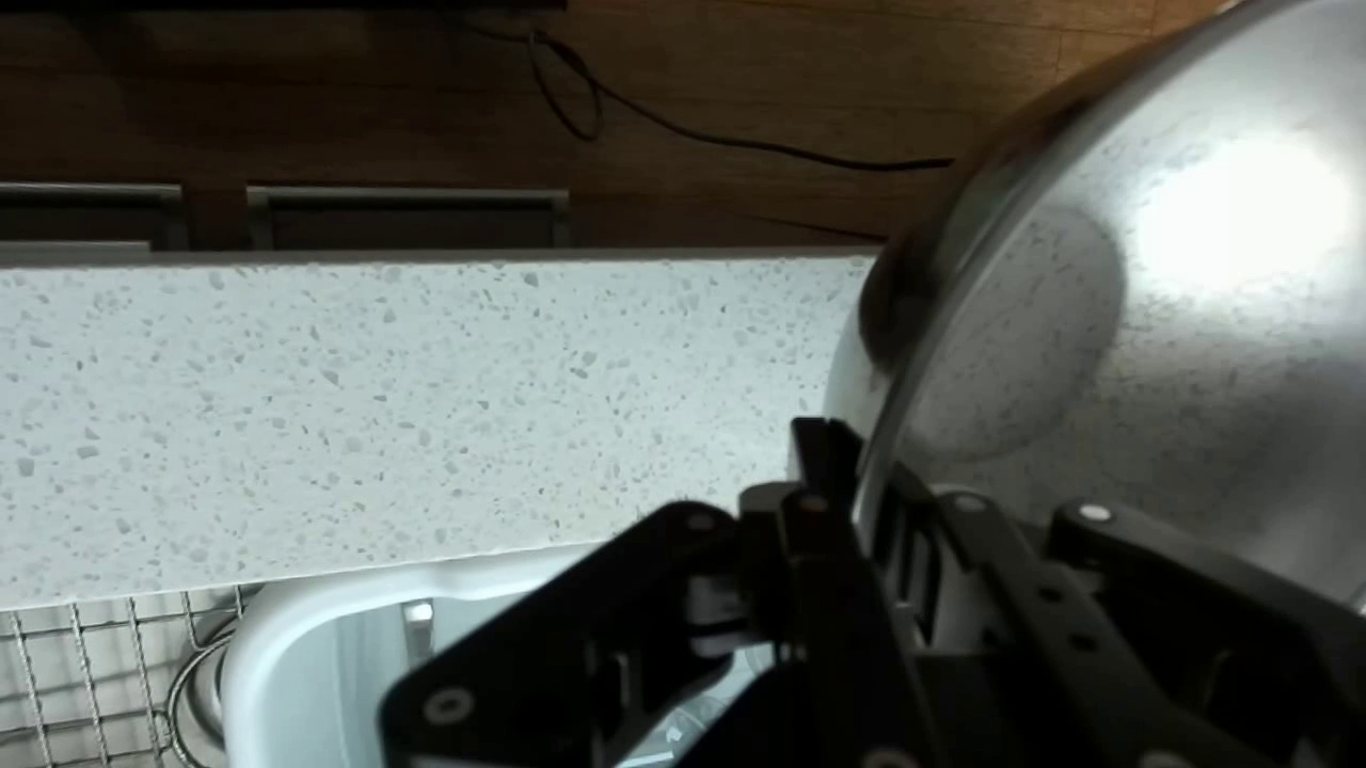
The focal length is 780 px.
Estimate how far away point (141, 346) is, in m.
0.216
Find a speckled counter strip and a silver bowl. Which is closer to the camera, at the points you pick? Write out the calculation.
Speckled counter strip: at (426, 426), depth ~ 24.5 cm
Silver bowl: at (1175, 353), depth ~ 21.1 cm
Depths: 21.1 < 24.5
Closer: silver bowl
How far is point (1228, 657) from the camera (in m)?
0.101
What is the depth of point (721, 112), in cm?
112.8
